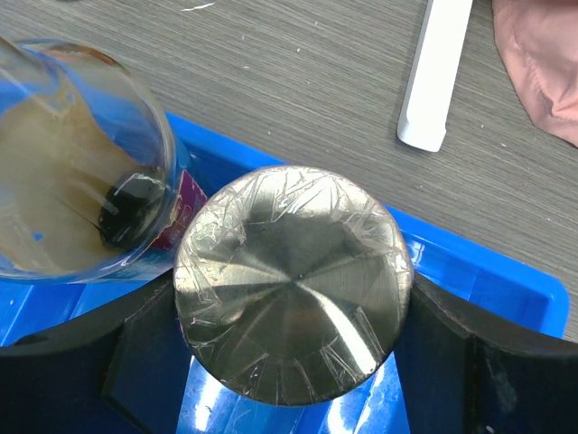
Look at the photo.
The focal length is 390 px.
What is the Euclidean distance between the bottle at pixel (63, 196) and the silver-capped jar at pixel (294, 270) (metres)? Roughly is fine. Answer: Approx. 0.06m.
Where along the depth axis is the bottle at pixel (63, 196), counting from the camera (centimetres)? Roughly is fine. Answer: Approx. 9cm.
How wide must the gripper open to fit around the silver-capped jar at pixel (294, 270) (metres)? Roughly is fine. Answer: Approx. 0.07m.
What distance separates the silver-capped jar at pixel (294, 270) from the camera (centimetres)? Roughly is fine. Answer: Approx. 11cm.
